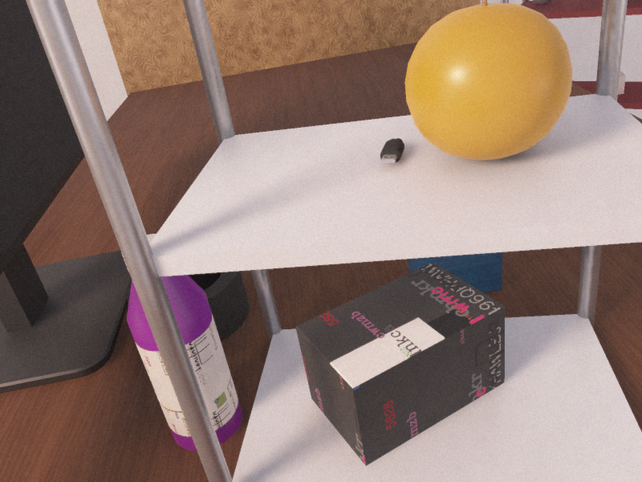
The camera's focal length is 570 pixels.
Give the depth of the spot at x=97, y=379 relative to the camera. Measure in cm. No need to be exact.
50 centimetres.
Which of the spot at x=436, y=362 or the spot at x=522, y=273 is the shorter distance from the camera?
The spot at x=436, y=362.
Need to know if the box near x=403, y=357 is further from the camera than the spot at x=497, y=28. Answer yes or no.
Yes.
What is the distance between the camera and the plug near x=392, y=151 (cm)? No need to be exact.
32 centimetres.
Of the two, the spot at x=144, y=232 and the spot at x=283, y=376, which one is farther back?
The spot at x=283, y=376.
What is the direct line distance between the box near x=403, y=357 and the plug near x=392, y=151 (cm)? No need to be exact.
13 centimetres.
